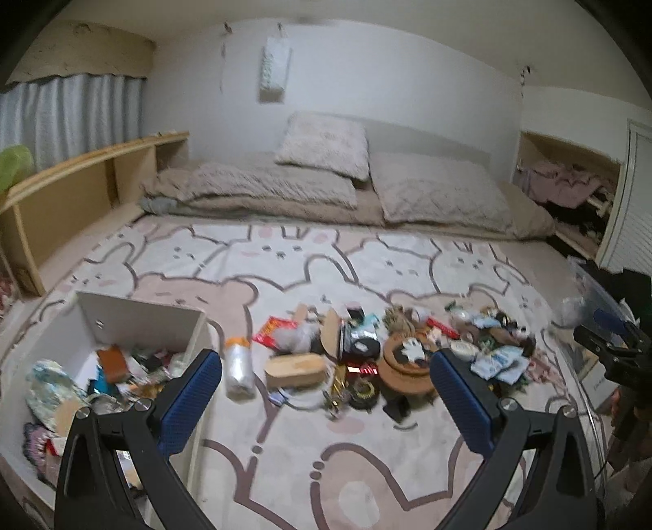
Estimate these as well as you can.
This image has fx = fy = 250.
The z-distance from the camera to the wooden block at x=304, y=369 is 12.9 in.
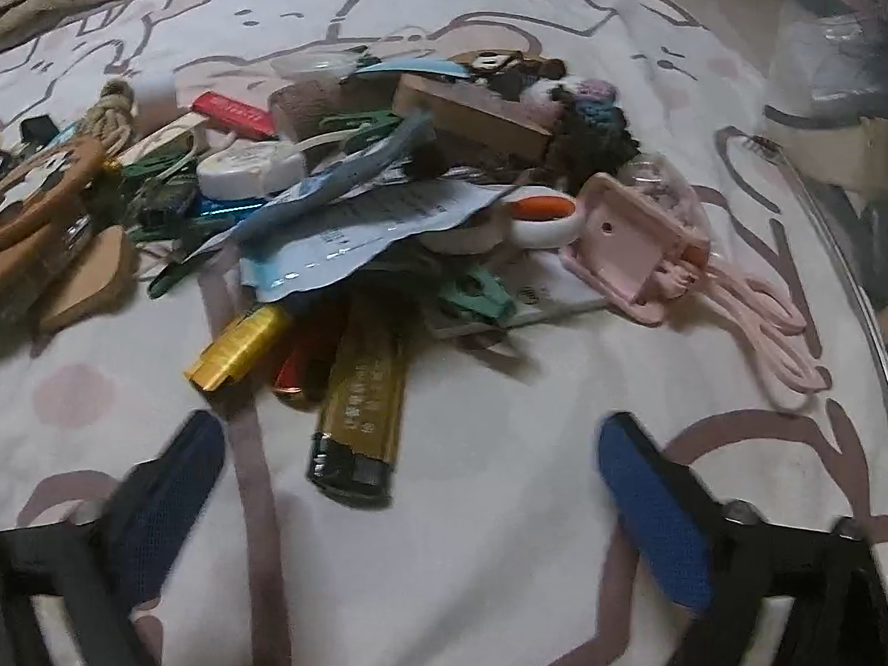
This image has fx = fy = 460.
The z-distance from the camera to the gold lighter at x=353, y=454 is 5.0 in.
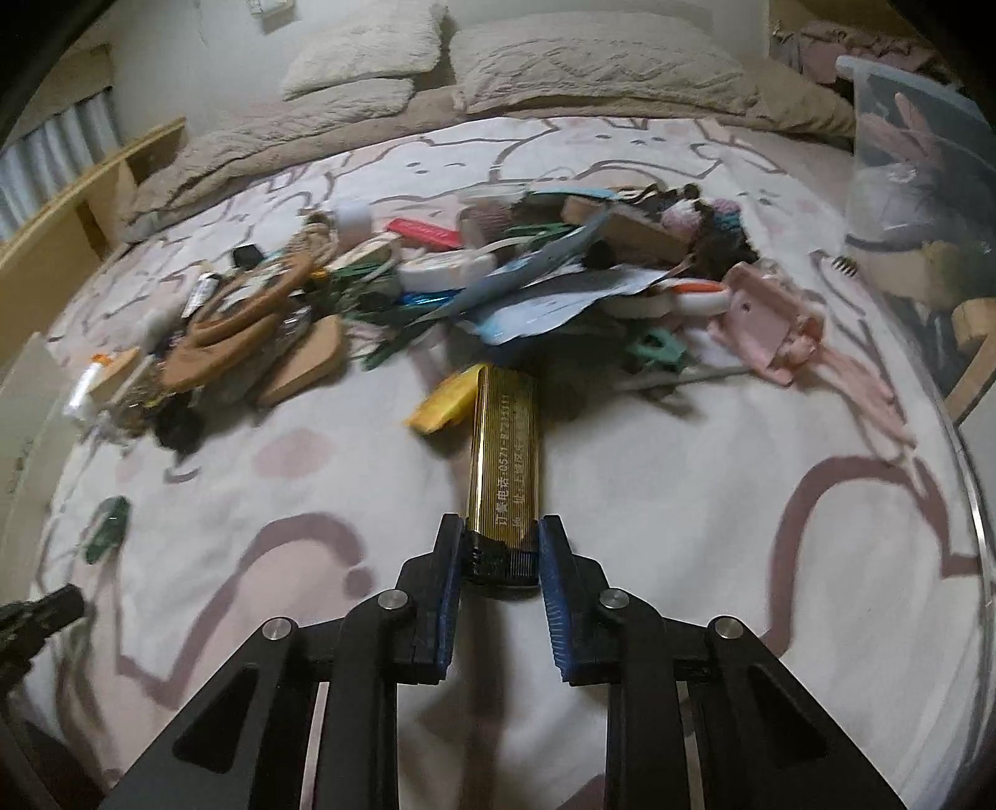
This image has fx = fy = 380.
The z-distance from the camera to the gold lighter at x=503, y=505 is 4.8 in.
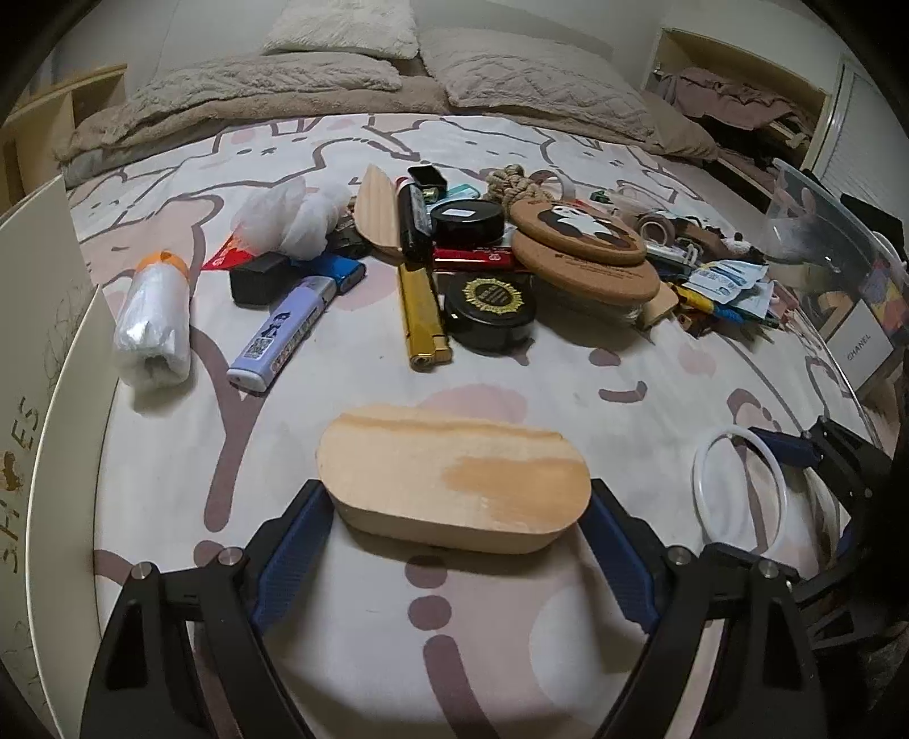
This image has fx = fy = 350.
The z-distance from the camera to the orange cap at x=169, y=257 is 5.6 in.
